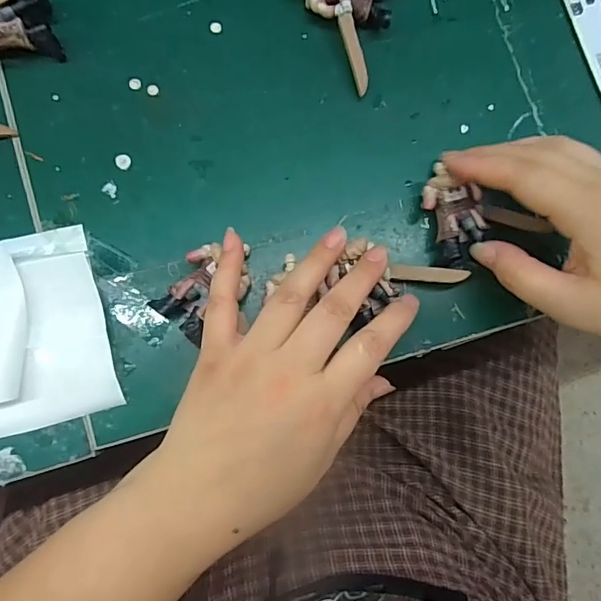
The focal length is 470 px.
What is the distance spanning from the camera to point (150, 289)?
0.27 meters

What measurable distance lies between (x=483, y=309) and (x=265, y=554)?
8.65 inches

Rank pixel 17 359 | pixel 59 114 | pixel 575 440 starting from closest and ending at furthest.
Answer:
1. pixel 17 359
2. pixel 59 114
3. pixel 575 440

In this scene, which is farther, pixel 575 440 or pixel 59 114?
pixel 575 440

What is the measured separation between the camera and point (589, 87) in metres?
0.31

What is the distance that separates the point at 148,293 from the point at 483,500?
1.021 feet

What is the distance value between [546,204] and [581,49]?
6.15 inches

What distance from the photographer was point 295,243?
281mm

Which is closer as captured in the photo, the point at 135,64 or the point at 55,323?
the point at 55,323

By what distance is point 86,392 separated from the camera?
0.25 m

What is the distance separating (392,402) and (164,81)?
320mm

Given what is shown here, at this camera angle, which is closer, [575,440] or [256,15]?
[256,15]

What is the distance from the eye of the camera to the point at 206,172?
0.28 meters

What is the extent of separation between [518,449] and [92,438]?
343mm

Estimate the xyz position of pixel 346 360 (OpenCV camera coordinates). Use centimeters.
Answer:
(2.2, 2.9, 22.1)

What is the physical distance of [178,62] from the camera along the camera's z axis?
0.29 metres

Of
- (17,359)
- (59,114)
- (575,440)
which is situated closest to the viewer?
(17,359)

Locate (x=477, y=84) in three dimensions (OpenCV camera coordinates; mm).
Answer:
(114, -138, 306)

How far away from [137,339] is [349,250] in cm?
12.8

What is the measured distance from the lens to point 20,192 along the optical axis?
0.27 meters

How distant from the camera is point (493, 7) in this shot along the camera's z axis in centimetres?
31.4

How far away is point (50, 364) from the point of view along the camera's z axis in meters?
0.26

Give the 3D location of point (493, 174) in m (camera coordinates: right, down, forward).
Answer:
(0.099, -0.064, 0.243)
